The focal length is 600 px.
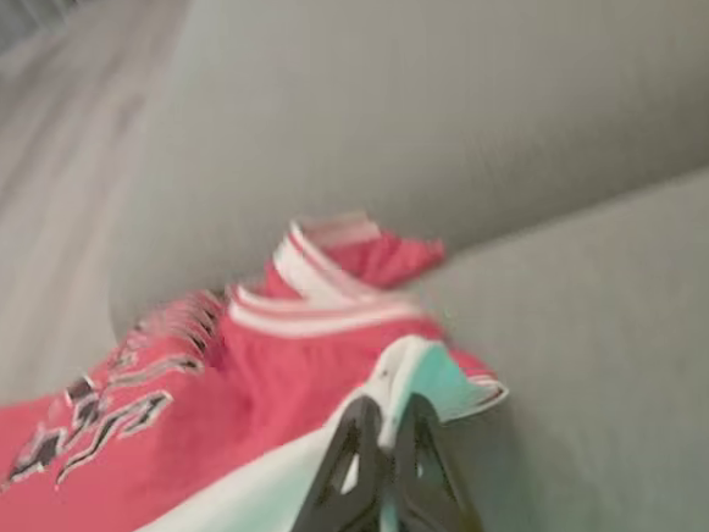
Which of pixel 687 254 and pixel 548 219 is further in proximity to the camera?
pixel 548 219

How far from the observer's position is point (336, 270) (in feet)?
0.968

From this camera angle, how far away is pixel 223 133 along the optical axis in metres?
0.554

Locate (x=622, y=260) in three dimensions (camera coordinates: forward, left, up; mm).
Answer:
(255, -114, 2)

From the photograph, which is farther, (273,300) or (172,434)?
(273,300)

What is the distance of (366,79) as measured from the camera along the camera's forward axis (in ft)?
1.659

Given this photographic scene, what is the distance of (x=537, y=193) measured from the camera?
1.340ft

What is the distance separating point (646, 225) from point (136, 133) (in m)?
1.697

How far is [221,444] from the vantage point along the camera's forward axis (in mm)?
239

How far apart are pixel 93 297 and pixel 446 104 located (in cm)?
100.8

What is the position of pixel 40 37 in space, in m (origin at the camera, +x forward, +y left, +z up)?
(3.353, 1.601, 1.154)

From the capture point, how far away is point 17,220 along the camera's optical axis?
5.626 ft

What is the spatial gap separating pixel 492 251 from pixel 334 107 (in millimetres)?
246

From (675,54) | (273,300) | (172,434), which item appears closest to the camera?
(172,434)

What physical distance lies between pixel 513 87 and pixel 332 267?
216 mm

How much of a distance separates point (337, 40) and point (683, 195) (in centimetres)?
37.8

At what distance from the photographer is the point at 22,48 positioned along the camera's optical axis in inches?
131.31

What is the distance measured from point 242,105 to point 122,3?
282.8 cm

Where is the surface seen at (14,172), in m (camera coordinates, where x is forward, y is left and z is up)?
(2.004, 1.070, 0.286)

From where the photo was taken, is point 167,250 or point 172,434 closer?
point 172,434

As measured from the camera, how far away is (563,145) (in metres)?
0.401

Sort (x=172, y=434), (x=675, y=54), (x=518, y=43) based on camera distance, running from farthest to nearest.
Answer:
(x=518, y=43) → (x=675, y=54) → (x=172, y=434)

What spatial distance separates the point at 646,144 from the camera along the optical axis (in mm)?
394
